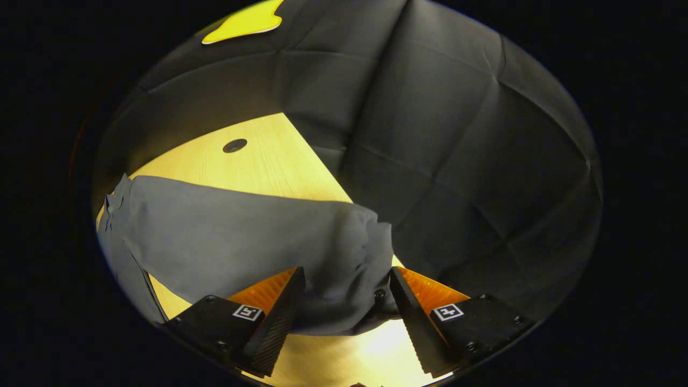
<question>Of the point at (462, 177) and the point at (387, 177), which one is farther from the camera?</question>
<answer>The point at (387, 177).</answer>
<question>Is the point at (280, 173) more remote from the camera than the point at (484, 226)? Reply YES or NO.</question>
<answer>NO.</answer>
<question>Tell me how far into the scene the point at (238, 176) sits, measured from the camera.</question>
<answer>Approx. 0.239 m.</answer>
<question>what's the gap in depth from the point at (397, 86) to the point at (480, 222)</question>
<answer>Approx. 0.057 m.</answer>
<question>Length of the straight line joining the point at (238, 176) and the point at (397, 86)?</question>
<answer>Approx. 0.424 m.</answer>
